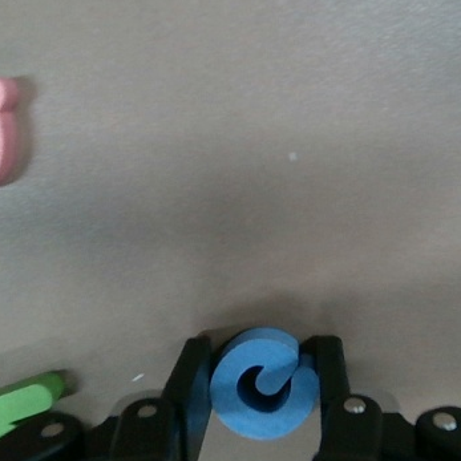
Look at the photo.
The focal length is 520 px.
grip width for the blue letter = 31 mm
